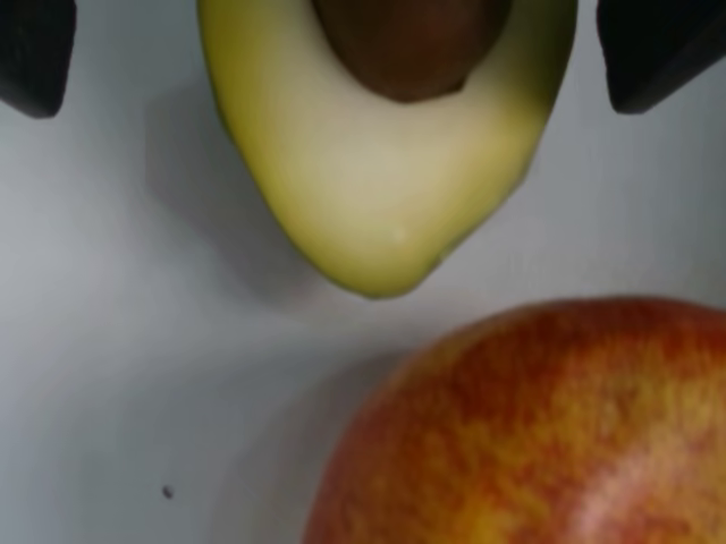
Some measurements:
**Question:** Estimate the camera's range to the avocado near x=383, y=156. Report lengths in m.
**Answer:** 0.116 meters

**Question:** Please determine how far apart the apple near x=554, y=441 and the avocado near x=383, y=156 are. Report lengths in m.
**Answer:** 0.062 meters

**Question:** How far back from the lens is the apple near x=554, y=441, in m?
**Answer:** 0.069 meters

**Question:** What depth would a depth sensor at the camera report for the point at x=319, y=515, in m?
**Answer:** 0.087 meters

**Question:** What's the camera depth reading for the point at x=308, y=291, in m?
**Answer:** 0.147 meters

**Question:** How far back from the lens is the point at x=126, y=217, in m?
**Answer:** 0.149 meters

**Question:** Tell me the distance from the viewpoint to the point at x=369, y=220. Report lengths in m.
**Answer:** 0.116 meters

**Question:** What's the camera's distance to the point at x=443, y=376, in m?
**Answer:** 0.078 meters

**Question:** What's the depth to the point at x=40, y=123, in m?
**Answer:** 0.151 meters

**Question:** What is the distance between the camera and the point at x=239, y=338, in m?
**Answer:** 0.145 meters

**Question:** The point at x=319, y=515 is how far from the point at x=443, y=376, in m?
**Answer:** 0.026 meters

